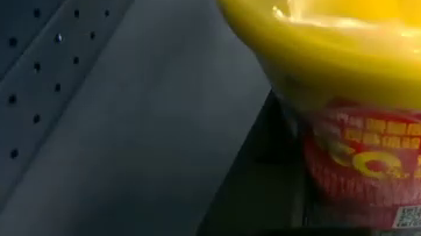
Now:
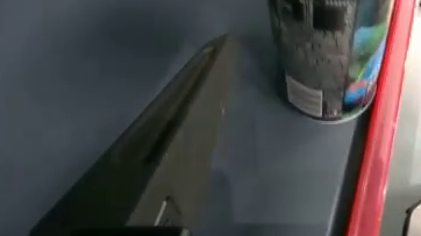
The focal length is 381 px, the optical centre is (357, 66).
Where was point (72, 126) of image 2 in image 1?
out of view
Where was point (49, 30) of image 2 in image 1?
[89, 223]
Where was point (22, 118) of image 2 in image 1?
out of view
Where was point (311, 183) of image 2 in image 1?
out of view
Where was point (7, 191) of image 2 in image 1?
out of view
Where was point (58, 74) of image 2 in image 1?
out of view
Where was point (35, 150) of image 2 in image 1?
out of view
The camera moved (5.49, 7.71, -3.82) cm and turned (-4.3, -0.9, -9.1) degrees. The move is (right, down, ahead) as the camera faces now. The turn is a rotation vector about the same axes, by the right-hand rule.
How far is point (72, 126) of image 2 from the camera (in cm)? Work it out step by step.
In image 1: out of view, so can't triangulate
Depth ≈ 23.8 cm
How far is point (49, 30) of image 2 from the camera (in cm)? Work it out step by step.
In image 1: (89, 223)
Lens distortion: small
Corrected for the turn = (89, 223) rotated by (4.3, 0.9, 9.1) degrees = (85, 147)
Disparity in y = 147 - 30 = 117 px
Pixels from centre = 147 - 66 = 81 px
Depth = (focal length × move down - pixels from centre × move ahead) / disparity = (381 × 7.71 - 81 × (-3.82)) / 117 = (2937.51 - (-309.42)) / 117 = 3246.93 / 117 = 27.8 cm
